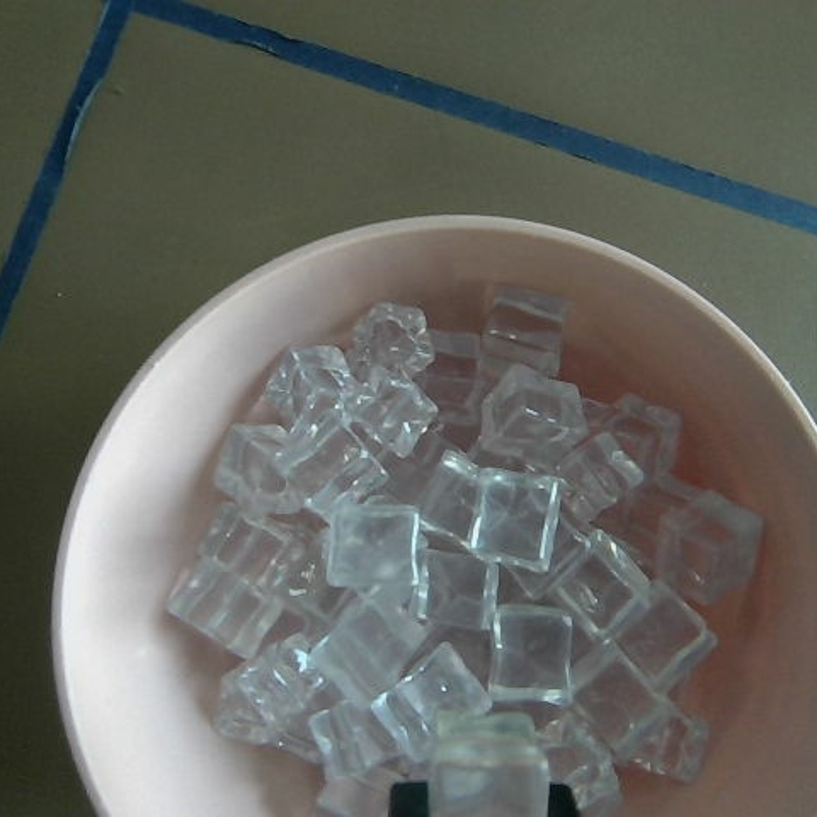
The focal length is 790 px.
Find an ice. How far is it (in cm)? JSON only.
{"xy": [531, 637], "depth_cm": 22.8}
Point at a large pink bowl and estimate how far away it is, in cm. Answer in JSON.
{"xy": [780, 693], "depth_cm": 21.5}
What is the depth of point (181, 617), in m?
0.241
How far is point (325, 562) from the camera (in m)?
0.238
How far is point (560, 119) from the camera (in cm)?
30.4
